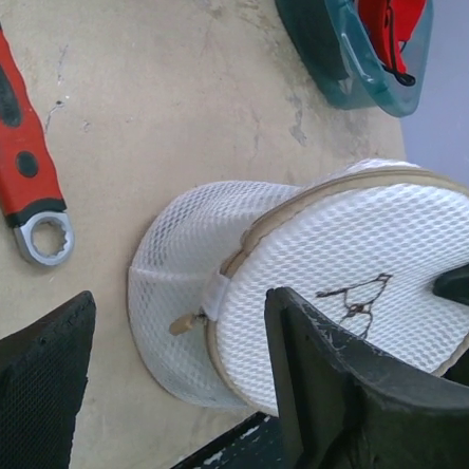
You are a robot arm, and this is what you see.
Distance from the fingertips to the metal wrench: 15.1 cm.
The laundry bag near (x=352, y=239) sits 9.6 cm from the gripper's fingertips.
